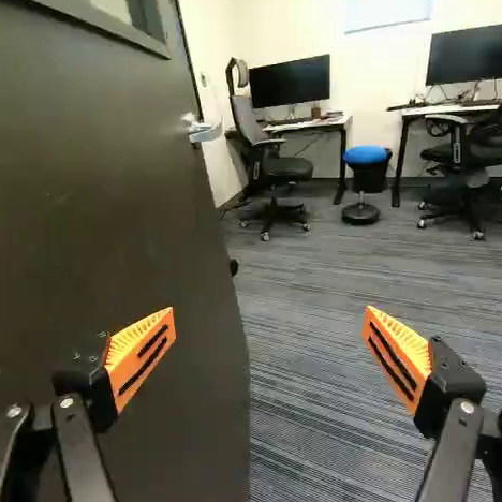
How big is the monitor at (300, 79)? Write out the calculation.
Actual span ≈ 76.3 cm
Edge pixels: (250, 87), (329, 76)
Span in the image = √((329 - 250)² + (87 - 76)²) = 80 px
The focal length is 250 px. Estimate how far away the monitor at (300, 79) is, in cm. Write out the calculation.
Distance from the camera = focal length × actual span / span in the image = 250 × 76.3 / 80 = 238.4 cm
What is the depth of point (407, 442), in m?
0.848
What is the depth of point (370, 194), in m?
2.679
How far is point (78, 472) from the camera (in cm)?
8.0
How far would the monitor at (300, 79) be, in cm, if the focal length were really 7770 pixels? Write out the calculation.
Distance from the camera = focal length × actual span / span in the image = 7770 × 76.3 / 80 = 7410.6 cm
